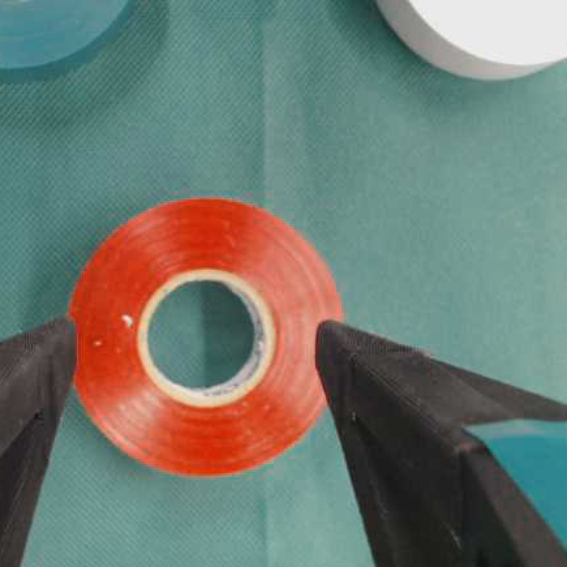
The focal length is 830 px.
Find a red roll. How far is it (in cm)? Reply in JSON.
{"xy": [230, 426], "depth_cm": 22.2}
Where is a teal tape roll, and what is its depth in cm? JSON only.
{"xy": [9, 39], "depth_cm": 21.6}
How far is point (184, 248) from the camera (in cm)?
22.0
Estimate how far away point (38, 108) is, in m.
0.233
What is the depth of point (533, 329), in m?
0.247
